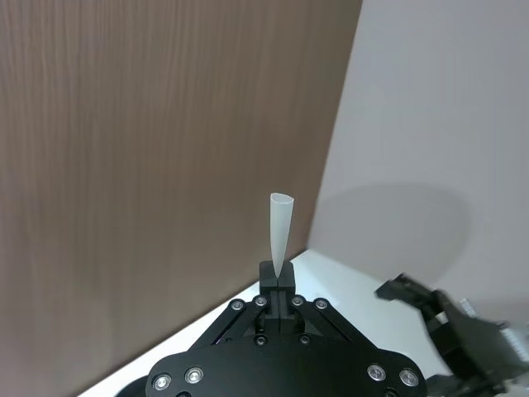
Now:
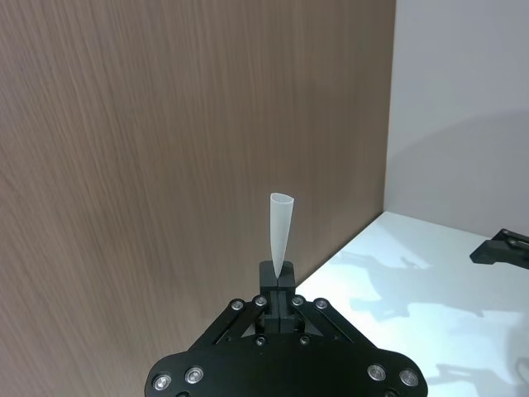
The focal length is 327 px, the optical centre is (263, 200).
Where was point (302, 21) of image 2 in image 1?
[267, 65]
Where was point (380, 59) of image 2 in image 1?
[326, 113]
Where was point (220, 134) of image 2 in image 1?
[174, 146]
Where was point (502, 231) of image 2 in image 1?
[401, 275]
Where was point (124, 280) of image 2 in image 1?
[44, 272]
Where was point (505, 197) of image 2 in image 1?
[408, 252]
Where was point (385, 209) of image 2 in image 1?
[309, 247]
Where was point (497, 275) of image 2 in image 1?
[392, 318]
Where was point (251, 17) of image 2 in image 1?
[225, 49]
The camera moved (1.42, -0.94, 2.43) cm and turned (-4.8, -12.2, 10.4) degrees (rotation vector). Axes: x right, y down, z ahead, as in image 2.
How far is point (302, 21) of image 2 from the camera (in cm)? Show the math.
Same point in image 1: (267, 65)
Lens distortion: small
With the camera's turn undone = (267, 65) rotated by (4.8, 12.2, -10.4) degrees = (310, 24)
Disparity in x = 310 - 302 = 8 px, too small to triangulate
Estimated depth ~ 43.0 cm
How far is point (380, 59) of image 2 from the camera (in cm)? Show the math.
Same point in image 1: (326, 113)
Lens distortion: small
With the camera's turn undone = (326, 113) rotated by (4.8, 12.2, -10.4) degrees = (384, 59)
Disparity in x = 384 - 380 = 4 px, too small to triangulate
Estimated depth ~ 60.7 cm
